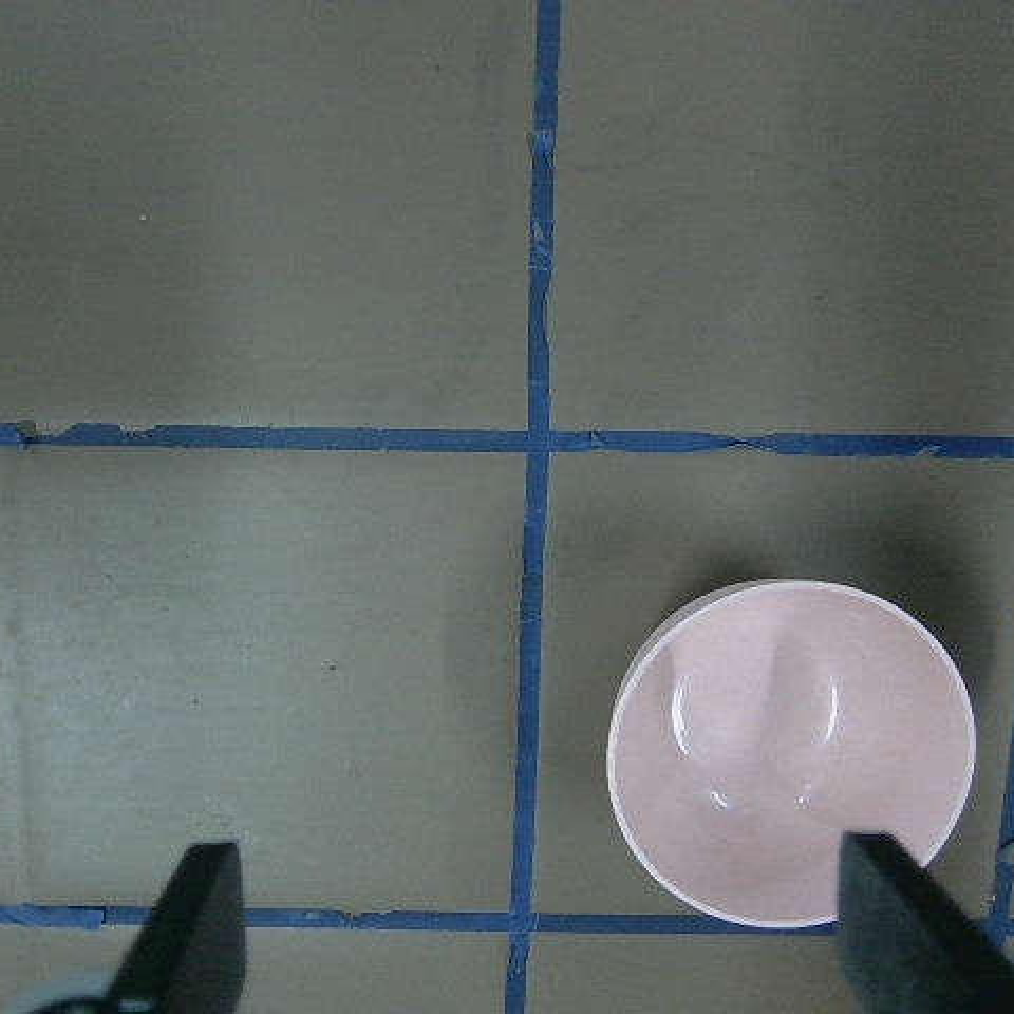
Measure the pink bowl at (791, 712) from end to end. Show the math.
True size: about 14.7 cm
Edge pixels: (609, 754), (974, 754)
Size in the image = 974 - 609 = 365 px
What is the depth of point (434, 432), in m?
0.44
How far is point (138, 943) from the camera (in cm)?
11.7
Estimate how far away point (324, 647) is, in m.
0.46
